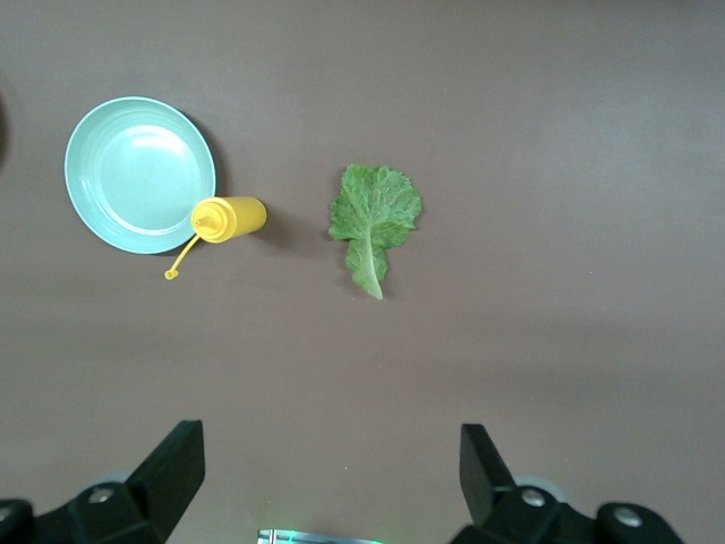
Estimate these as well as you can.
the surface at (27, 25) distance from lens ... 558 mm
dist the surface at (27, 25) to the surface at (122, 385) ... 497 mm
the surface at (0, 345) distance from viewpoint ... 641 mm
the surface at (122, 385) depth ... 646 mm
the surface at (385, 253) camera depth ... 596 mm
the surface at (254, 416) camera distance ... 647 mm
